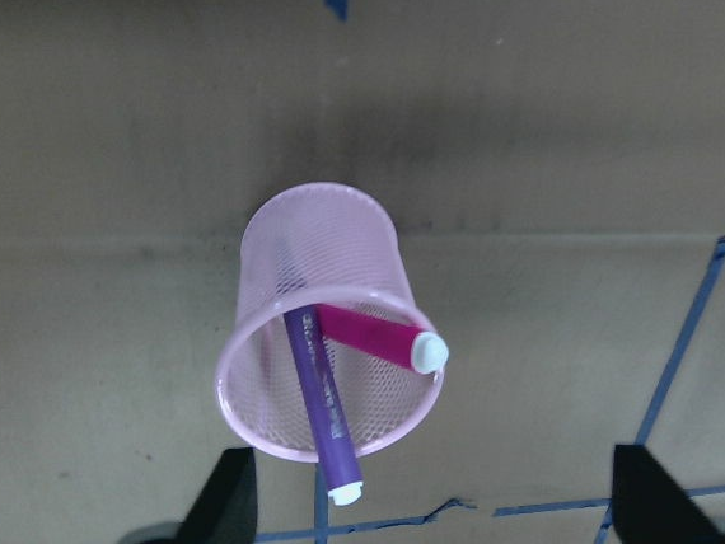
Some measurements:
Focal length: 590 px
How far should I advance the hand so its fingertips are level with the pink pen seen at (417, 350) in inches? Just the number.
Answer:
2.2
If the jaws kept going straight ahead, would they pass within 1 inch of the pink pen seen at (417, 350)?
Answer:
Yes
